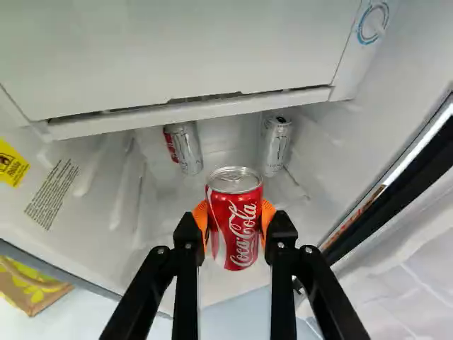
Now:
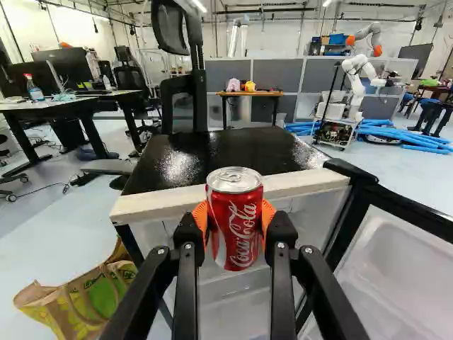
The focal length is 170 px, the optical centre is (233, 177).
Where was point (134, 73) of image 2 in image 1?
out of view
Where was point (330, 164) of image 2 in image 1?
out of view
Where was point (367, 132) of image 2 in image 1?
hidden
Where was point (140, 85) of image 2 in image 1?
out of view
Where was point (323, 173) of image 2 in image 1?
out of view
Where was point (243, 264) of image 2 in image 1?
moved
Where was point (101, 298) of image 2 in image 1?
hidden
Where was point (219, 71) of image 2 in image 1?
out of view
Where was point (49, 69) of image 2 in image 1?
out of view
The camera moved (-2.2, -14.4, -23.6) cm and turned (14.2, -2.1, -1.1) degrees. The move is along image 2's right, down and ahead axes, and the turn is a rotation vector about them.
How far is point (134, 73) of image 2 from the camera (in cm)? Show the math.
Same point in image 1: out of view, so can't triangulate
Depth ≈ 226.0 cm
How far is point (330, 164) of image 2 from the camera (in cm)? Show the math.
Same point in image 1: out of view, so can't triangulate
Depth ≈ 36.7 cm
